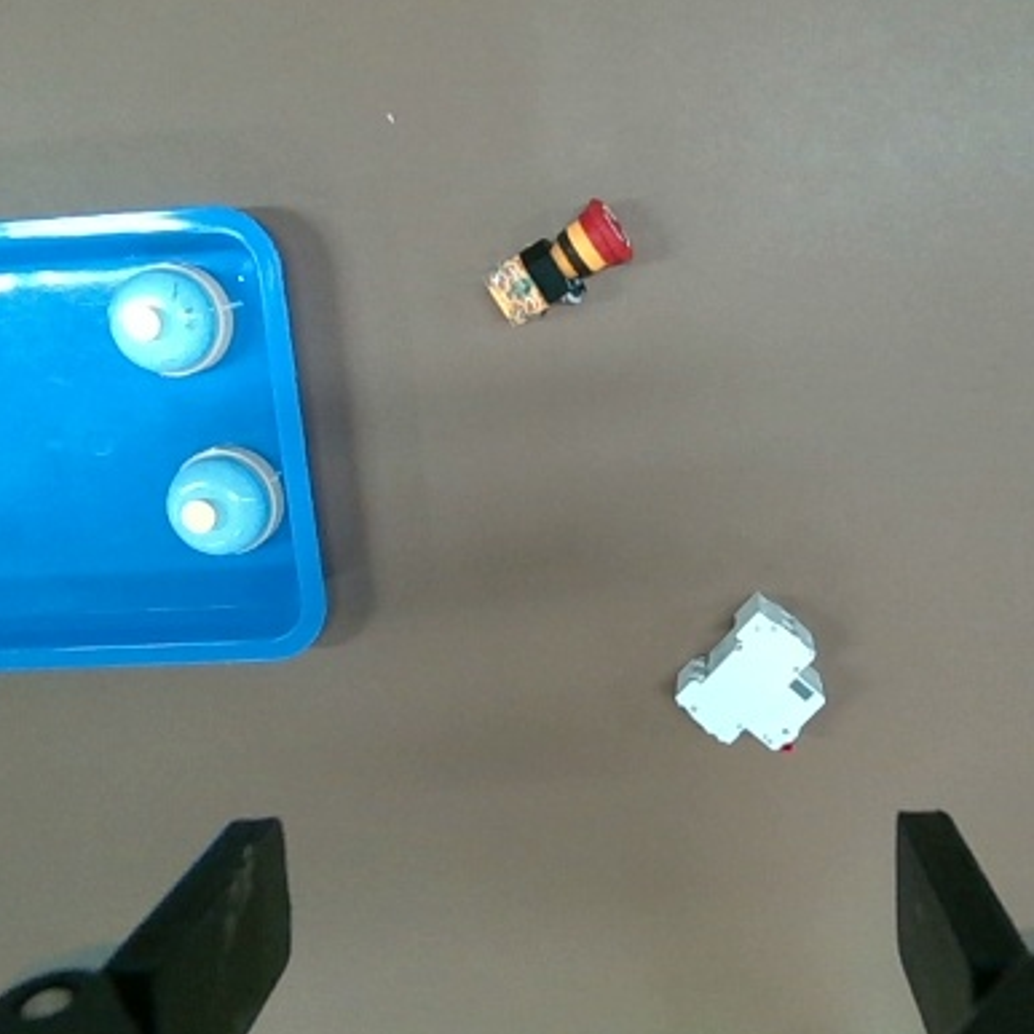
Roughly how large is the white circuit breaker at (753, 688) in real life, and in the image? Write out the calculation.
Real size ≈ 8.1 cm
Edge pixels: (712, 732), (808, 631)
Size in pixels = √((808 - 712)² + (732 - 631)²) = 139 px
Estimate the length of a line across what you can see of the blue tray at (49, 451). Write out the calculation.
Real size ≈ 26.2 cm
Edge pixels: (44, 221), (64, 666)
Size in pixels = √((64 - 44)² + (666 - 221)²) = 445 px
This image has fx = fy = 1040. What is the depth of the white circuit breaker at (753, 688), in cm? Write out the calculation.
Distance from the camera = focal length · real size / size in pixels = 1040 · 8.1 / 139 = 60.6 cm
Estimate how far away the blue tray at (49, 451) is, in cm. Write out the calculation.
Distance from the camera = focal length · real size / size in pixels = 1040 · 26.2 / 445 = 61.2 cm
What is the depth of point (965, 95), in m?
0.55
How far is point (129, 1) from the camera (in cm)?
56.7
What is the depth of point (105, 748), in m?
0.67
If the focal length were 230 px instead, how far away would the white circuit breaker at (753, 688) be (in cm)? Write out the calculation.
Distance from the camera = focal length · real size / size in pixels = 230 · 8.1 / 139 = 13.4 cm
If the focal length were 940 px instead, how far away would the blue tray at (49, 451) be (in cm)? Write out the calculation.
Distance from the camera = focal length · real size / size in pixels = 940 · 26.2 / 445 = 55.3 cm
